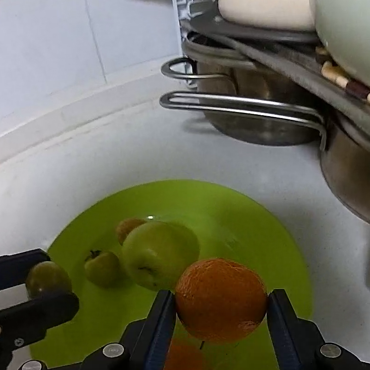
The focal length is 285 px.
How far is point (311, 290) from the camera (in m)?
0.186
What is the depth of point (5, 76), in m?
0.285
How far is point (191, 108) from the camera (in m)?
0.257
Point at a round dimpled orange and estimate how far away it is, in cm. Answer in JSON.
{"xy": [220, 300], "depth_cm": 10.7}
